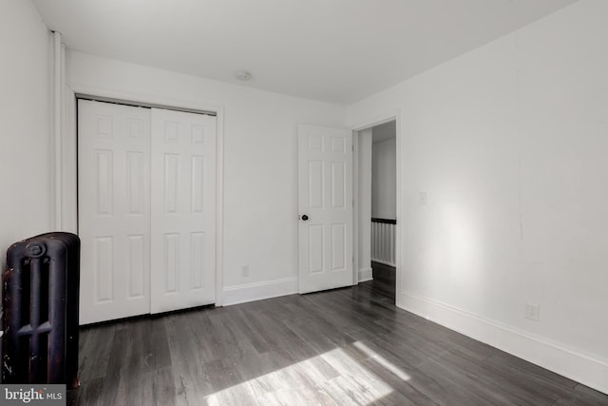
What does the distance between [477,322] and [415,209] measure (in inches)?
46.6

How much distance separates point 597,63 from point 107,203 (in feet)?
13.1

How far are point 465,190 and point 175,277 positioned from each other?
9.94ft

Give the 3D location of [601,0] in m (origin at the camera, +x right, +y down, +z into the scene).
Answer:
(1.89, -1.28, 1.77)

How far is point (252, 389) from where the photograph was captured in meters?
1.77

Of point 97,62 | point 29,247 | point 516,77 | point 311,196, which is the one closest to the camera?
point 29,247

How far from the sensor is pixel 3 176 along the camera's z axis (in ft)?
5.03

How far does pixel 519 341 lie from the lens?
2.16m

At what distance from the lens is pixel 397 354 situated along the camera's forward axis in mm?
2178

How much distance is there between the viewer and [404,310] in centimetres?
308

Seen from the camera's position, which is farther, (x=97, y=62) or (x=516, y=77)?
(x=97, y=62)

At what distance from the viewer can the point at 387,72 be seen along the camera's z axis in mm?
2945

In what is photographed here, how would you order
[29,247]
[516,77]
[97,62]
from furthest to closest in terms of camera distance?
[97,62] > [516,77] > [29,247]

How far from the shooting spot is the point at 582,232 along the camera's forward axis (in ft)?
6.15

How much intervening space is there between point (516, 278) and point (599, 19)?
1.83 m

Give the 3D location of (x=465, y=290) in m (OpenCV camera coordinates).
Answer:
(1.48, 0.80, 2.56)

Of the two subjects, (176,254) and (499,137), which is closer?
(499,137)

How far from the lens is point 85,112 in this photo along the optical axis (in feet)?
8.57

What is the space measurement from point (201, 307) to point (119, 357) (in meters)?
1.05

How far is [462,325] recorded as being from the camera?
2.55 m

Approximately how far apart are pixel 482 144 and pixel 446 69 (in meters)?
0.84

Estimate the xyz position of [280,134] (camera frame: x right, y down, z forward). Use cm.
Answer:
(-29, -87, 353)

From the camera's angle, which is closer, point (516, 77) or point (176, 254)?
point (516, 77)
